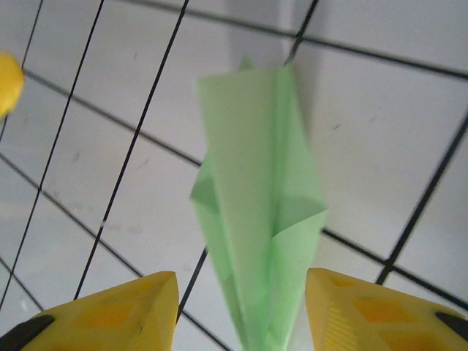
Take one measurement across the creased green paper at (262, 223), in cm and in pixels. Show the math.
True size ≈ 14.5 cm
Edge pixels: (227, 74), (290, 335)
Size in the image = √((290 − 227)² + (335 − 74)²) = 268 px
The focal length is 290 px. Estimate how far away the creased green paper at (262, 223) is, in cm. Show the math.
Depth = focal length × true size ÷ size in the image = 290 × 14.5 ÷ 268 = 15.7 cm
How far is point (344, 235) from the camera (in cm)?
16.0
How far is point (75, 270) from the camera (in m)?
0.26
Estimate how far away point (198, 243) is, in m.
0.20
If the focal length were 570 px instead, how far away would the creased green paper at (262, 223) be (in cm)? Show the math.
Depth = focal length × true size ÷ size in the image = 570 × 14.5 ÷ 268 = 30.8 cm
